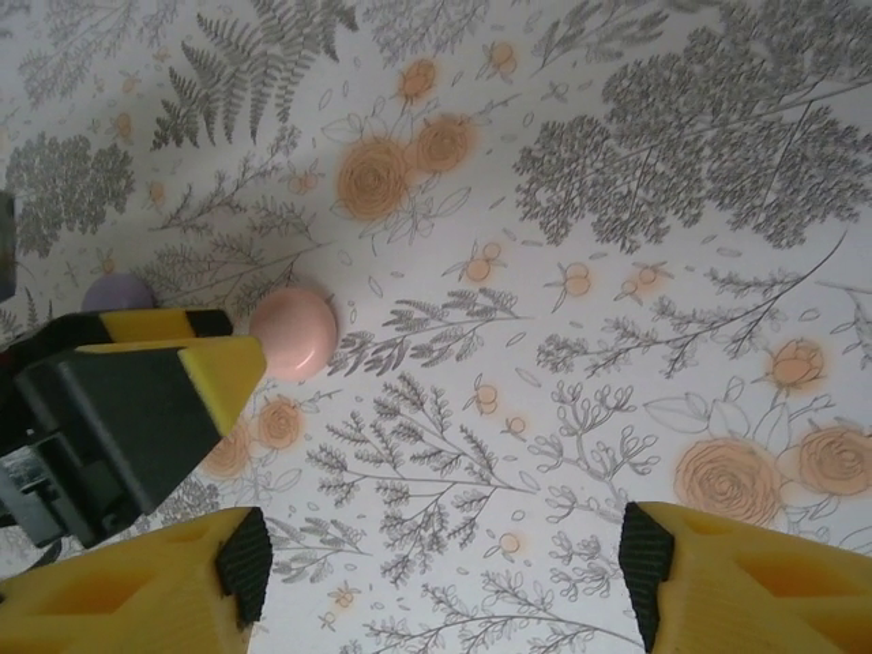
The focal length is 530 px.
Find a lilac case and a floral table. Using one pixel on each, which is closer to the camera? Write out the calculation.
Lilac case: at (119, 290), depth ≈ 31.7 cm
Floral table: at (613, 273), depth ≈ 23.7 cm
Compare the depths: 23.7 < 31.7
Closer: floral table
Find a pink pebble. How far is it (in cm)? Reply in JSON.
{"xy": [293, 331], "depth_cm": 27.7}
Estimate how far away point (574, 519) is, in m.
0.237
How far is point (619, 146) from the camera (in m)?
0.239
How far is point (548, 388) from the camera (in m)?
0.245
